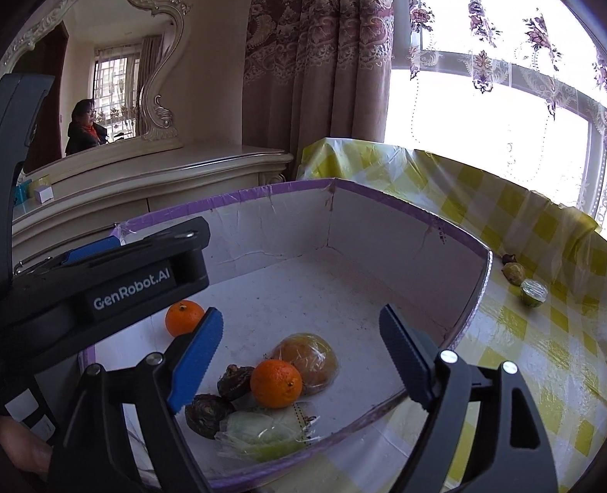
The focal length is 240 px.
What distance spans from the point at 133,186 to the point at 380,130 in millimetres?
537

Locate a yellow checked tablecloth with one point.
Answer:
(535, 342)

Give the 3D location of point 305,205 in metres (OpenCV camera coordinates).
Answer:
(0.003, -0.058, 0.335)

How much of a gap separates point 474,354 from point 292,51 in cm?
82.4

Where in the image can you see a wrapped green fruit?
(534, 293)

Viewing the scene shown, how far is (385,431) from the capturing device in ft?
0.48

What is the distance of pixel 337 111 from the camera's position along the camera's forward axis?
498 mm

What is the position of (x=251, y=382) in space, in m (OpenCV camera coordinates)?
(-0.038, 0.100, 0.152)

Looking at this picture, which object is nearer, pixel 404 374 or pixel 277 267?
pixel 404 374

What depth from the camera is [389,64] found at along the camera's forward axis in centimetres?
41.3

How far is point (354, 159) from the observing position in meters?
0.38

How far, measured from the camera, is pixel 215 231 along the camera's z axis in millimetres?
278

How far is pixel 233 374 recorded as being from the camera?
0.16 m

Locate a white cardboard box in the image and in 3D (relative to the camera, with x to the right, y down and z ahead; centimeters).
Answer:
[380, 234], at (10.3, -1.6, 30.9)

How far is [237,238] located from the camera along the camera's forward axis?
301mm

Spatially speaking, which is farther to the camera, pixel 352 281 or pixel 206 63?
pixel 206 63

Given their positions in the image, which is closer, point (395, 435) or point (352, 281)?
point (395, 435)

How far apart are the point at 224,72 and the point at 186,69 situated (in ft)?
0.51

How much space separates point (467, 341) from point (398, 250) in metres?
0.15

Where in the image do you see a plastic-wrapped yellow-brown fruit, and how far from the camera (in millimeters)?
(311, 359), 184 millimeters

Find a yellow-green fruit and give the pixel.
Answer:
[514, 271]

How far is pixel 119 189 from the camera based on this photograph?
1.120 feet
